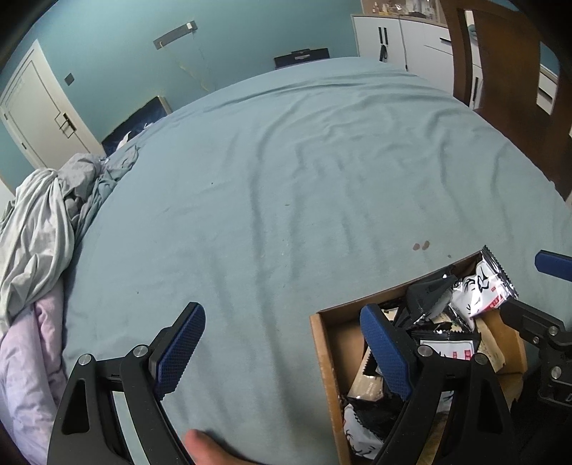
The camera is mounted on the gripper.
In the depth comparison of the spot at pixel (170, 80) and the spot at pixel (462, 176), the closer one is the spot at pixel (462, 176).
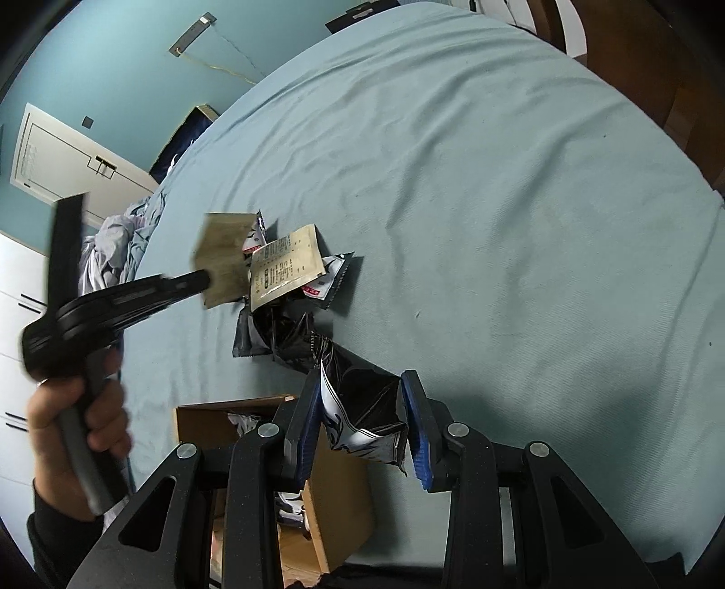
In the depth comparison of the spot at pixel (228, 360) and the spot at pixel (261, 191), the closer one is the spot at pixel (228, 360).
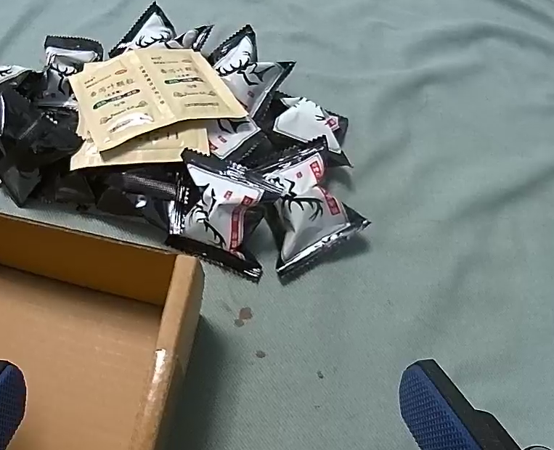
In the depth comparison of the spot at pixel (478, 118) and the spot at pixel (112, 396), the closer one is the spot at pixel (112, 396).
